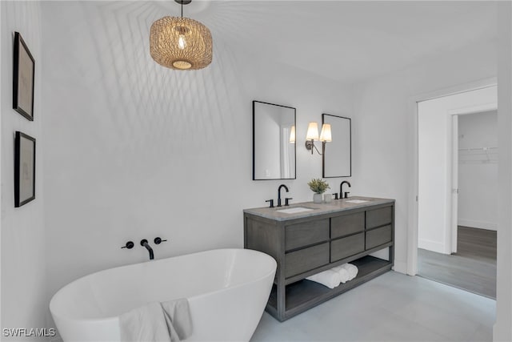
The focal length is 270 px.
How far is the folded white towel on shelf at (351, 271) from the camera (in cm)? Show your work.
Opposite edges: (350, 263), (350, 280)
True span ≈ 18.8 cm
Span in the image = 280 − 263 = 17 px
Depth = focal length × true span / span in the image = 270 × 18.8 / 17 = 298.6 cm
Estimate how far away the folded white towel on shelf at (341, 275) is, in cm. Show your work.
Opposite edges: (335, 267), (345, 282)
True span ≈ 20.1 cm
Span in the image = √((345 − 335)² + (282 − 267)²) = 18 px
Depth = focal length × true span / span in the image = 270 × 20.1 / 18 = 301.5 cm
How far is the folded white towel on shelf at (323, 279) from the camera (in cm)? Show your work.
Opposite edges: (305, 278), (340, 280)
True span ≈ 36.8 cm
Span in the image = √((340 − 305)² + (280 − 278)²) = 35 px
Depth = focal length × true span / span in the image = 270 × 36.8 / 35 = 283.9 cm
